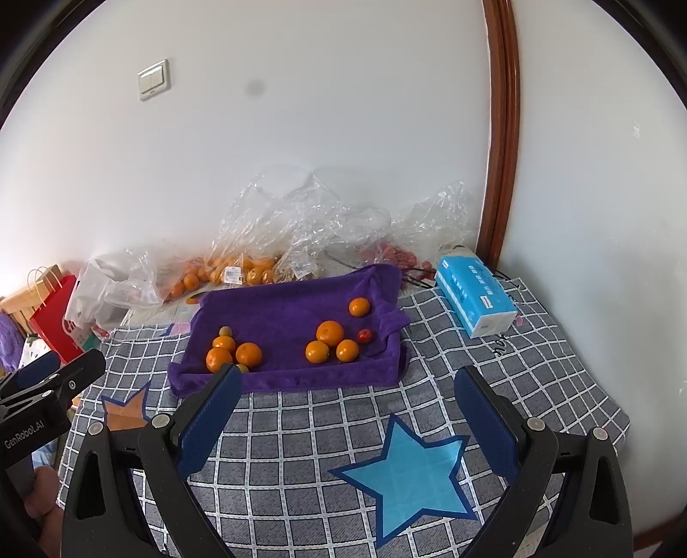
The estimated depth of the spot at pixel (389,223) from the camera is 434 millimeters.
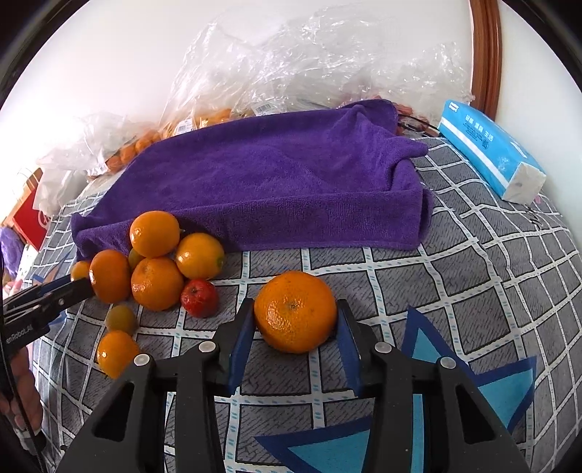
The estimated depth of the spot at pixel (349,245) from the camera is 148 millimeters.
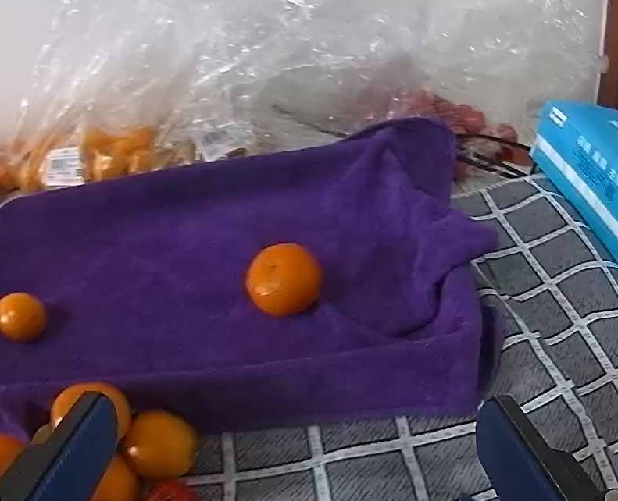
The estimated depth of the spot at pixel (537,314) from the camera is 263 millimeters.
